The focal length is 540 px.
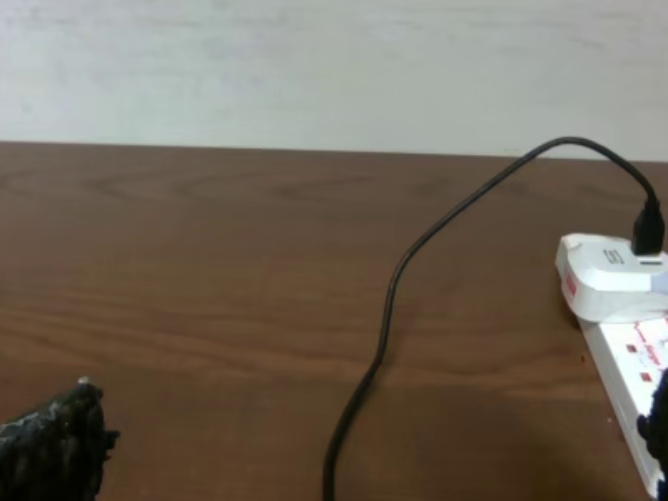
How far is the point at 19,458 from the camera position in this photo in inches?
2.99

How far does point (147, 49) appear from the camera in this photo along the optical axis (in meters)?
0.57

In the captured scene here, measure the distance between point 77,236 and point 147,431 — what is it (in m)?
0.24

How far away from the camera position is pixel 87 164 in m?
0.60

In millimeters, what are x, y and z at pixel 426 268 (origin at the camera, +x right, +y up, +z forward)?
(72, -13, 415)

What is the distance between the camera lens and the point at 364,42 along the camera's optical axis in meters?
0.53

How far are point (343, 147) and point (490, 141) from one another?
6.27 inches

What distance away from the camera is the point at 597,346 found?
320 millimetres

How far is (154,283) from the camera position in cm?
41.5

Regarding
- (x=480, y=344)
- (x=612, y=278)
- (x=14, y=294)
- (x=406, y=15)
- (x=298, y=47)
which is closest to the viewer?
(x=612, y=278)

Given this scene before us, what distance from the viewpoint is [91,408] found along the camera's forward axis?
9.3cm

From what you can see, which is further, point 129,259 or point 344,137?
point 344,137

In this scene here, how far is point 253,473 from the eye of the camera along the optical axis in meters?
0.28

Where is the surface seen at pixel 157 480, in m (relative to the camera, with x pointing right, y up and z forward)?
(-0.087, -0.113, 0.276)

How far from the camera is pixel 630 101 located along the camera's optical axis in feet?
1.71

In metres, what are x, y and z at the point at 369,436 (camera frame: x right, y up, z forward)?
(0.019, -0.099, 0.290)

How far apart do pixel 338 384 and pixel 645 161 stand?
43.5 cm

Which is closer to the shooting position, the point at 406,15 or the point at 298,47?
the point at 406,15

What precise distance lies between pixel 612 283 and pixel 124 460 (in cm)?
28.5

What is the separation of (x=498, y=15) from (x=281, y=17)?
212 millimetres

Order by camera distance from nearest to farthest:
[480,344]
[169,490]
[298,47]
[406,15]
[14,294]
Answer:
[169,490] < [480,344] < [14,294] < [406,15] < [298,47]

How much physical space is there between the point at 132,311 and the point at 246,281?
81 millimetres
